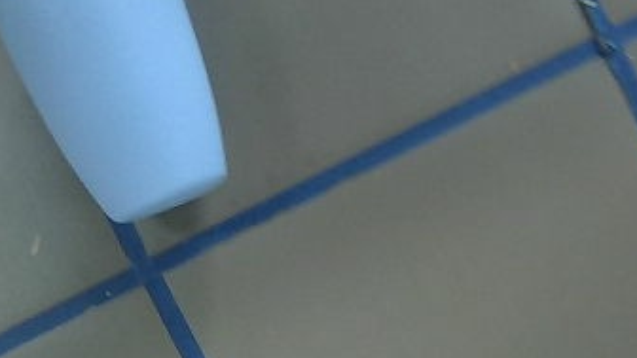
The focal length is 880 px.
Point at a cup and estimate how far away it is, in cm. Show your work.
Position in the image: (88, 12)
Endpoints: (34, 103), (194, 39)
Apparent size = √((194 − 34)² + (103 − 39)²) = 172 px
Real size ≈ 7.1 cm
Distance = focal length × real size / apparent size = 880 × 7.1 / 172 = 36.3 cm
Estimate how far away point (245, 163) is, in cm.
41.3
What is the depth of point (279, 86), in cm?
41.3
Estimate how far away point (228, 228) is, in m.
0.413
